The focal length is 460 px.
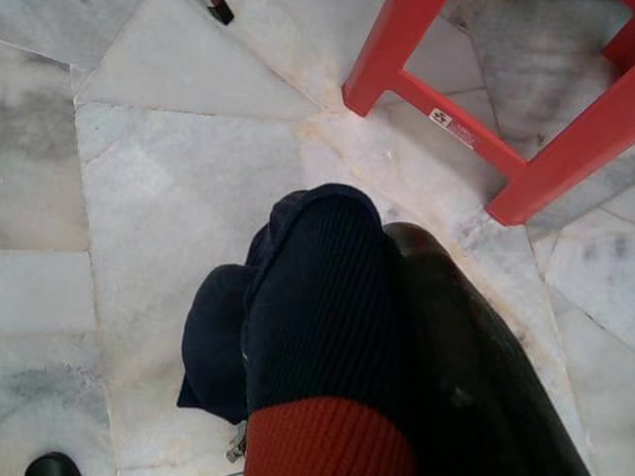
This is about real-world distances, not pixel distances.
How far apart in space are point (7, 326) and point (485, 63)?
0.842m

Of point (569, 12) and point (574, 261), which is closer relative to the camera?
point (574, 261)

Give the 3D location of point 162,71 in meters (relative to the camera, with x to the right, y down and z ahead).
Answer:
(-0.244, -0.263, 0.713)

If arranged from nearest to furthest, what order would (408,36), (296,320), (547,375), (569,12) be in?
(296,320)
(408,36)
(547,375)
(569,12)

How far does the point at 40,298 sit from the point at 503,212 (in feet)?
2.257

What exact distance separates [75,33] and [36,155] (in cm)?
21.0

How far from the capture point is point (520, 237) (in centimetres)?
71.8

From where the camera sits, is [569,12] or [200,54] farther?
[569,12]

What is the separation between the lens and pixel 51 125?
678mm

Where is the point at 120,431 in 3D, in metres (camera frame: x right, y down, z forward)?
(-0.267, 0.262, 0.604)

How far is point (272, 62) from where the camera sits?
73.4 cm

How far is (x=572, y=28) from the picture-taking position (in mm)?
813

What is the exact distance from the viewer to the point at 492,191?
2.381 feet

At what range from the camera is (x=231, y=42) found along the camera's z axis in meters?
0.735

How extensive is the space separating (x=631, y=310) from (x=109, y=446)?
31.20 inches

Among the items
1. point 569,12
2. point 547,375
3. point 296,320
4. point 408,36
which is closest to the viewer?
point 296,320

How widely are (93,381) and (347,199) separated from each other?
655 mm

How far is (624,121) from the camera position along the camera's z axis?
47.0 cm

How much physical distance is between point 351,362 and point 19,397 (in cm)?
70.5

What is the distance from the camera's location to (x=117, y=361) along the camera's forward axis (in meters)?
0.620

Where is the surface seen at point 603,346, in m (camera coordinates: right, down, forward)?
(0.438, 0.166, 0.698)

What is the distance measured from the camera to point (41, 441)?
0.592 m

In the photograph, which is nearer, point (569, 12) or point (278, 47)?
point (278, 47)
